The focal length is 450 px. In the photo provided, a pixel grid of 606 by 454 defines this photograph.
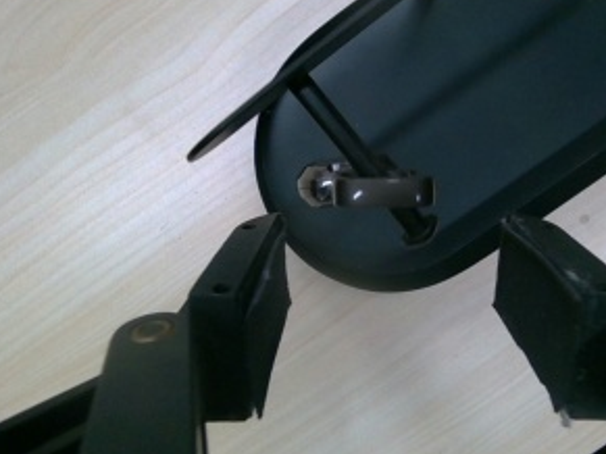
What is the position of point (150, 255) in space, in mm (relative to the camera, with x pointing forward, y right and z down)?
(280, -90, 17)

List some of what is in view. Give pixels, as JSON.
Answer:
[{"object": "key holder", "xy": [377, 190]}]

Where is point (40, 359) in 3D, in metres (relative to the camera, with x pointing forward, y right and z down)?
(0.296, -0.160, 0.081)

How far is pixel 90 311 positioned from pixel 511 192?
0.27m

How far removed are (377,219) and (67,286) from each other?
19.0 cm

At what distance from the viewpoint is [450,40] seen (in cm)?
24.9

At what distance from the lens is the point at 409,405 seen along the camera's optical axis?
0.980ft

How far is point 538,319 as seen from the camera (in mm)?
81

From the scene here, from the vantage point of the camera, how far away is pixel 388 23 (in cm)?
24.8

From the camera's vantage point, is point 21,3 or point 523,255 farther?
point 21,3

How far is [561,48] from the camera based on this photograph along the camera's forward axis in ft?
0.81

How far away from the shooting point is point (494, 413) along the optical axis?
0.30 metres

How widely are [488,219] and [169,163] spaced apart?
19.4cm

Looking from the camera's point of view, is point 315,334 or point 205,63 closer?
point 205,63

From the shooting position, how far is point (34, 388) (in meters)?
0.30

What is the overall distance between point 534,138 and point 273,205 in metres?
0.16

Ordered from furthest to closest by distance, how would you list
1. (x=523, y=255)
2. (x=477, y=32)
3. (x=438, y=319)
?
(x=438, y=319) → (x=477, y=32) → (x=523, y=255)

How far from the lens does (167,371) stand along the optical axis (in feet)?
0.20
